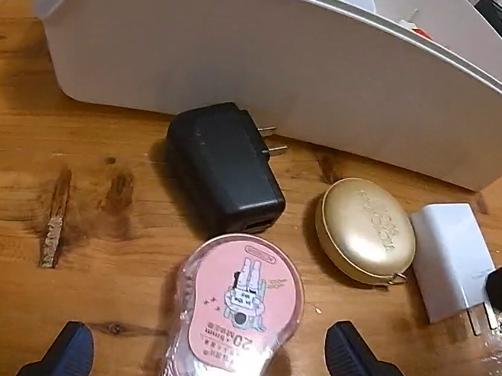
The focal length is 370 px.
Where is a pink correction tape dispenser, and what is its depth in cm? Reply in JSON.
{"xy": [240, 295], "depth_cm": 12.3}
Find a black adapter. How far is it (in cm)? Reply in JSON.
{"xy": [216, 150], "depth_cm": 14.2}
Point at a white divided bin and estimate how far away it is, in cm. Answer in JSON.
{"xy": [144, 25], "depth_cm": 12.4}
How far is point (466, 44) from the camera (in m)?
0.226
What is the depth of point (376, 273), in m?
0.144
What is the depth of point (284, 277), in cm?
12.9
